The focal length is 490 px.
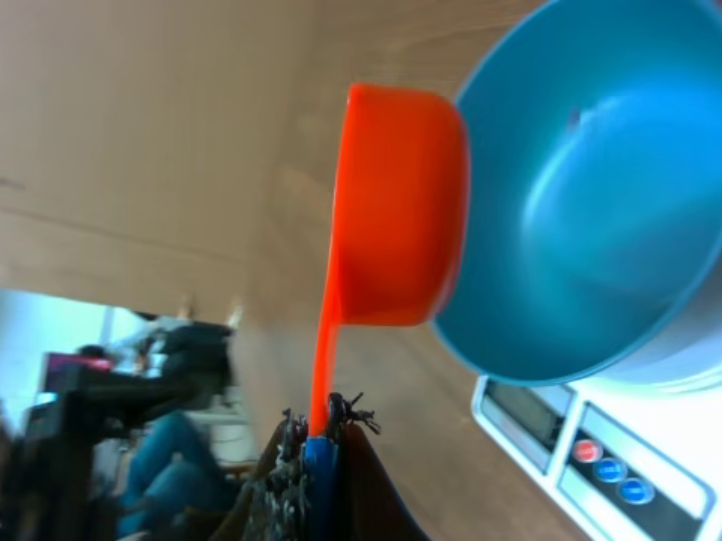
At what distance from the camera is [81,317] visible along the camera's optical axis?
3.153m

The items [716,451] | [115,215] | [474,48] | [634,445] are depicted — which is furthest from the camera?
[115,215]

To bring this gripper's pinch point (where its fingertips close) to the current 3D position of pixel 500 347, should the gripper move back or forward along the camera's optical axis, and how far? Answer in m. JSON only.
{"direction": "forward", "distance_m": 0.144}

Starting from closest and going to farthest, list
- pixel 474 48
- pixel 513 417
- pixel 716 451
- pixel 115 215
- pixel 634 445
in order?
1. pixel 716 451
2. pixel 634 445
3. pixel 513 417
4. pixel 474 48
5. pixel 115 215

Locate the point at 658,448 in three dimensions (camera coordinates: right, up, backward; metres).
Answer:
(0.132, -0.080, -0.224)

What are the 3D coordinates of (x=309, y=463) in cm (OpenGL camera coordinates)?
(-0.8, -2.9, -7.3)

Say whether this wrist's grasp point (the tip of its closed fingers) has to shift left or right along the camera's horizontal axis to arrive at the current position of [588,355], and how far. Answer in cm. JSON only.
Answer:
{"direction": "right", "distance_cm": 10.5}

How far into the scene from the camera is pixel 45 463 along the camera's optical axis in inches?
10.39

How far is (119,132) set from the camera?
0.827 metres

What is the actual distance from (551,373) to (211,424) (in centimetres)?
317.1

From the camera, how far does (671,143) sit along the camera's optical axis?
223 mm

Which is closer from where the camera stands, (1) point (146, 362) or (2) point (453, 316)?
(2) point (453, 316)

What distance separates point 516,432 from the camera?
30.2cm

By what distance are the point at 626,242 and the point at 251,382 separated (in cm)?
73.2

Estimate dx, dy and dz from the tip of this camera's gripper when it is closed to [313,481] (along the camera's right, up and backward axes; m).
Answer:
(-0.001, 0.004, 0.026)

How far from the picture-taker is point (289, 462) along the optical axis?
0.240ft

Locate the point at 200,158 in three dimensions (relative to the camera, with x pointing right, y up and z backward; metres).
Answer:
(-0.300, 0.210, -0.898)

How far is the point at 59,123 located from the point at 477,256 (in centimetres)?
79.5

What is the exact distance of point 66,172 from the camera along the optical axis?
81.8cm

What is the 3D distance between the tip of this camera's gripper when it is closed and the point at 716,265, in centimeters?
12.2

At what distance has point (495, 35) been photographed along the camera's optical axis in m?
0.423

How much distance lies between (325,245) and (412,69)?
0.826ft

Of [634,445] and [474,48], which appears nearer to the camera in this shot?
[634,445]

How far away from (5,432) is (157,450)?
68.50 inches

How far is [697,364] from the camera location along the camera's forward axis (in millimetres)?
201

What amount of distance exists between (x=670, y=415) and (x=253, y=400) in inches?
27.87

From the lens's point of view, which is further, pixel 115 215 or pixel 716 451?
pixel 115 215
